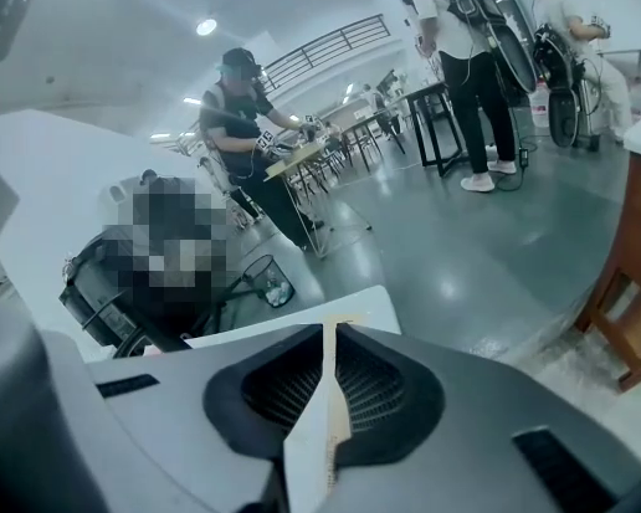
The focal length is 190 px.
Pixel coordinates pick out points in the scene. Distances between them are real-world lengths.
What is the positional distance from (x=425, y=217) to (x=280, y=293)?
1058 mm

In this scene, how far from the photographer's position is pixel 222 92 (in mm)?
867

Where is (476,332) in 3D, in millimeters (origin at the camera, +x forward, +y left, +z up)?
(508, -520, -275)

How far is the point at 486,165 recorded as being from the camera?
87.9cm

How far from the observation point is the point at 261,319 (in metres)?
1.165

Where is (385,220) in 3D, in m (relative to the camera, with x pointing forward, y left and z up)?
(1.331, -0.490, 0.265)

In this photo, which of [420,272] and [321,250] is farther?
[321,250]

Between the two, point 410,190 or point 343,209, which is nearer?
point 410,190

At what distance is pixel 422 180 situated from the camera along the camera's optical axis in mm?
1509

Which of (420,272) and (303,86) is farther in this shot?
(303,86)

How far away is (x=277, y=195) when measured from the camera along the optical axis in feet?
4.453

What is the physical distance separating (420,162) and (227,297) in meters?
2.486

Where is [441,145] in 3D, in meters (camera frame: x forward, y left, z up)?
(1.945, -1.629, 1.443)

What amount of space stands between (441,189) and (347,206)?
959 millimetres

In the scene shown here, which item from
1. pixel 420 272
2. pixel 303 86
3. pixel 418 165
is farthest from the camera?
pixel 303 86

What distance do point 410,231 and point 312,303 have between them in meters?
0.735

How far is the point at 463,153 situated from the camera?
1419 mm

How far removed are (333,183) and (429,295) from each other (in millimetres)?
2776

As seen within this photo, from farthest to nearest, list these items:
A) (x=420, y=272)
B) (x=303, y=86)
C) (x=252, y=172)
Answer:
(x=303, y=86) > (x=252, y=172) > (x=420, y=272)

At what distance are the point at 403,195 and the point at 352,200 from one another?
635 mm

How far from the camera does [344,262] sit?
119.7 centimetres

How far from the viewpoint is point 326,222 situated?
6.112ft

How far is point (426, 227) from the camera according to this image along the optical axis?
1.023 metres
